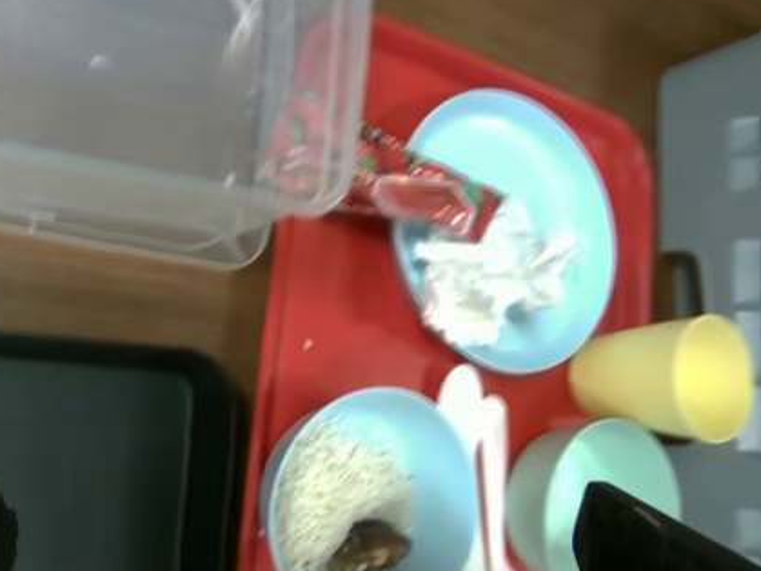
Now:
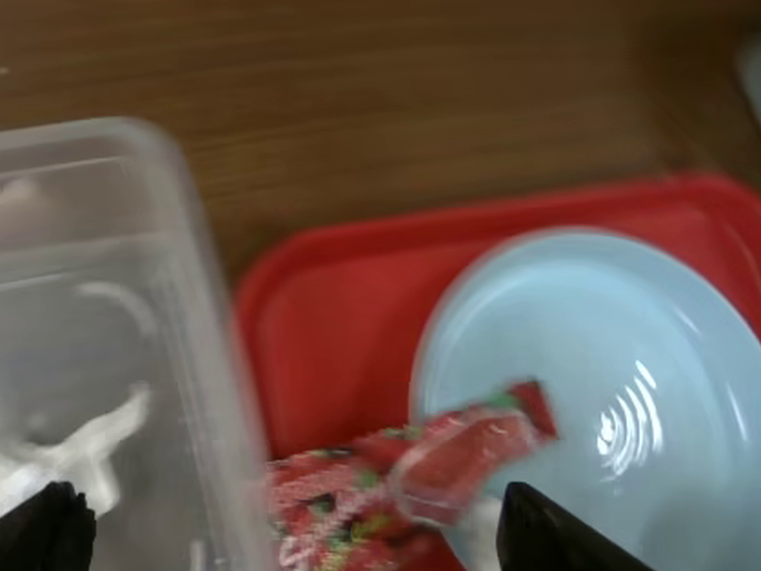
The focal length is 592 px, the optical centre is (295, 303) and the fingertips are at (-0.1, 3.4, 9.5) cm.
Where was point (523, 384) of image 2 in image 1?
[491, 194]
